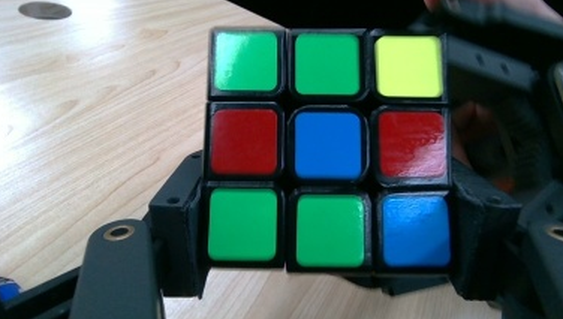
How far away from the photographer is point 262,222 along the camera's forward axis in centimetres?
7.7

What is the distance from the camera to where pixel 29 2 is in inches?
14.61

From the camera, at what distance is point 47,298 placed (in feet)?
0.21

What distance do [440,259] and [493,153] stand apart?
0.330ft

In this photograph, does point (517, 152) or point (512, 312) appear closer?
point (512, 312)

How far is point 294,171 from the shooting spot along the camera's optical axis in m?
0.08

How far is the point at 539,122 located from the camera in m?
0.12

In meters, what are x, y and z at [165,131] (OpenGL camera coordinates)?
(-0.095, 0.023, -0.266)

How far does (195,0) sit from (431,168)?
1.670ft

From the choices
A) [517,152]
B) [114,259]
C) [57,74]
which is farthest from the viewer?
[57,74]

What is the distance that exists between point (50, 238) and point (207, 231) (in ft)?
0.50

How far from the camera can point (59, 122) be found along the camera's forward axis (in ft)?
0.81

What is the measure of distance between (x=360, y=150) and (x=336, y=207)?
0.048 feet

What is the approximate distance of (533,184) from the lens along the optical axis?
11.4 centimetres

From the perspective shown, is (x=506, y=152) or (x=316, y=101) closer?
(x=316, y=101)

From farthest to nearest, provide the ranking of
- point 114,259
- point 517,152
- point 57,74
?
point 57,74
point 517,152
point 114,259

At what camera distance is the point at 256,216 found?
7.7 centimetres

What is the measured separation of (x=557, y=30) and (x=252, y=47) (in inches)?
4.56

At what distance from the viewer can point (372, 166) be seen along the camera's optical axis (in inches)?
3.01

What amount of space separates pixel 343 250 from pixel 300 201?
0.01 metres

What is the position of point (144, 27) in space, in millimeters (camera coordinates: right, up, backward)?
(-165, 159, -393)

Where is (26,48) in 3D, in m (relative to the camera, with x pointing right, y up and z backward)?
(-0.239, 0.104, -0.304)
